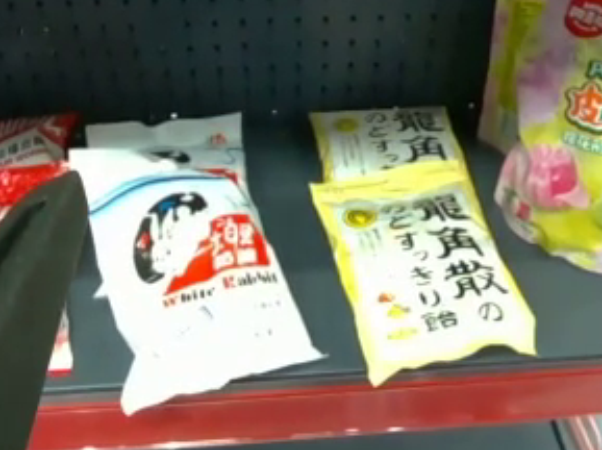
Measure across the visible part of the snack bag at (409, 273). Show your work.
Real size ≈ 11.8 cm
Edges: (347, 293), (494, 247)
Size in the image = √((494 - 347)² + (293 - 247)²) = 154 px
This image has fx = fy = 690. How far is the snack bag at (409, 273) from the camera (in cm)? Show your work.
Depth = focal length × real size / size in the image = 690 × 11.8 / 154 = 52.9 cm
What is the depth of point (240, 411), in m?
0.456
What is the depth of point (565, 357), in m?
0.483
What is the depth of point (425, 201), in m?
0.552
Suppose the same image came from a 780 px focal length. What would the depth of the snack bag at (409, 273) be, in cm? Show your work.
Depth = focal length × real size / size in the image = 780 × 11.8 / 154 = 59.8 cm
